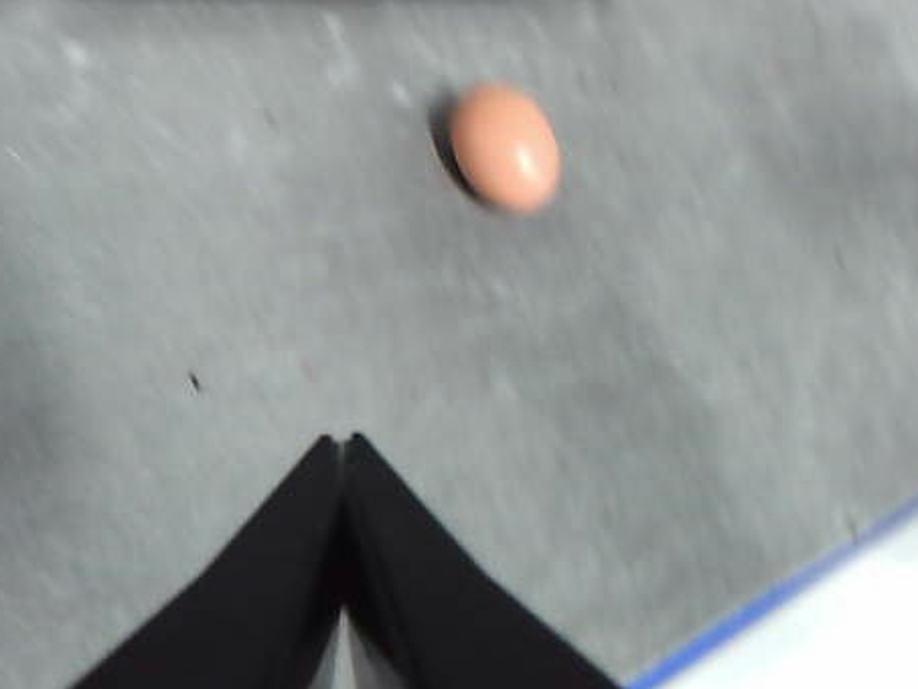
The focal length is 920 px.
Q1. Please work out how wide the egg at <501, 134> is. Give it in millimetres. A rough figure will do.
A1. 47 mm wide.

